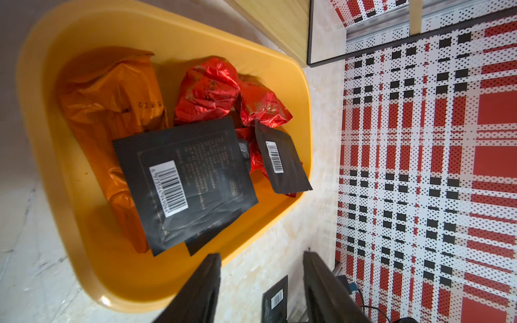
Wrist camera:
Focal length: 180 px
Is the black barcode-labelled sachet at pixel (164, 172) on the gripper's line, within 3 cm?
no
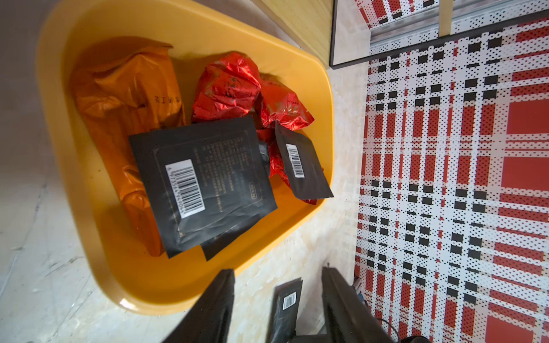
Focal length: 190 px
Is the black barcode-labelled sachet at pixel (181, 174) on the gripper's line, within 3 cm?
no
